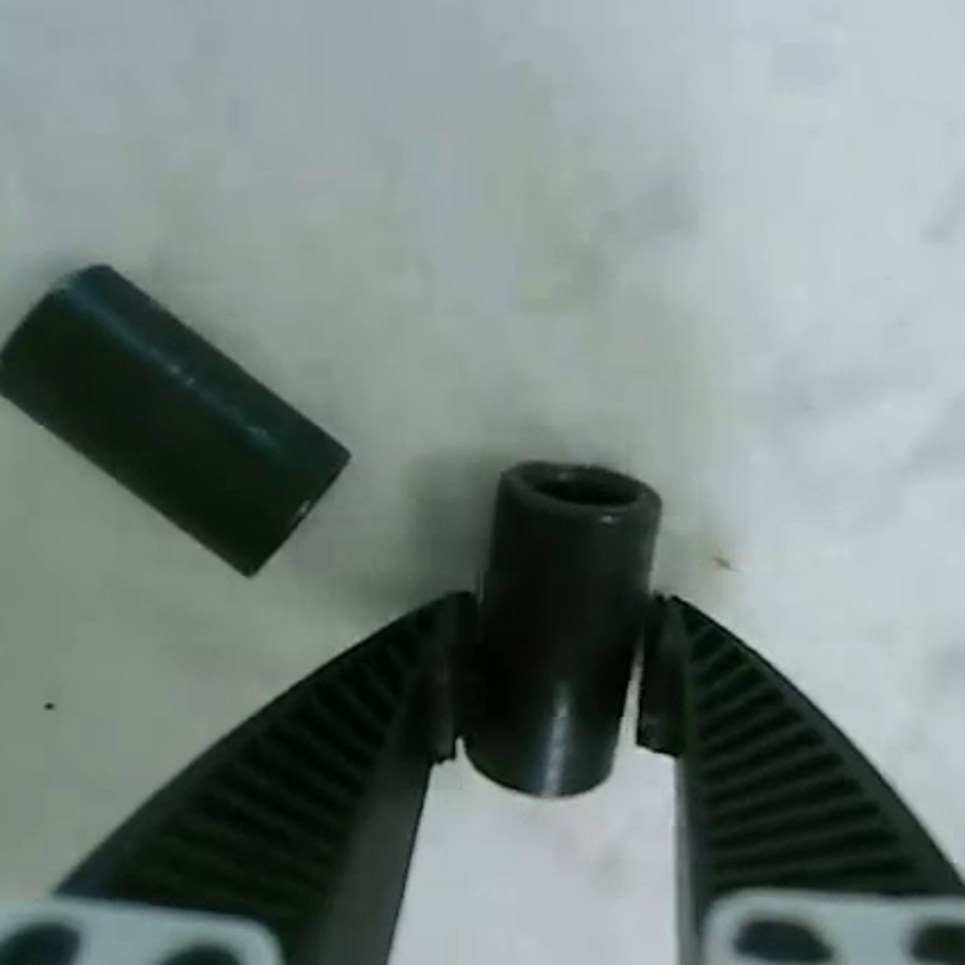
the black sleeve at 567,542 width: 1.9 cm
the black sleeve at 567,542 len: 4.0 cm
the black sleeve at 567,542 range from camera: 11.7 cm
